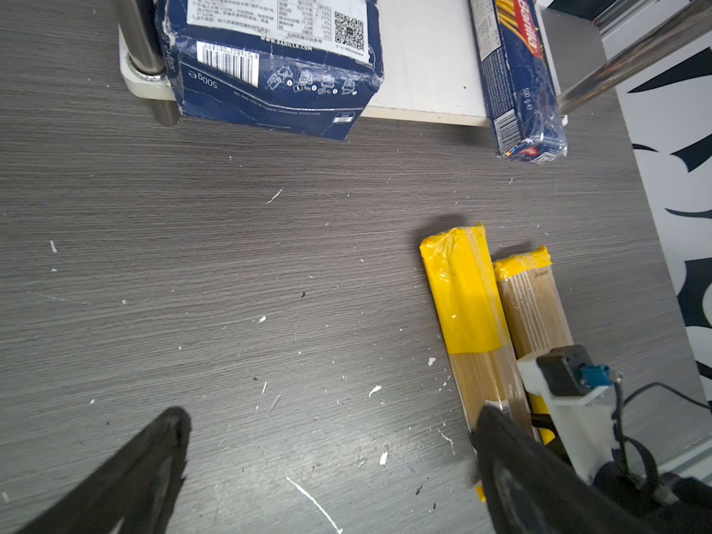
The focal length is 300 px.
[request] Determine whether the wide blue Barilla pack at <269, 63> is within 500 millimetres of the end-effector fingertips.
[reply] Yes
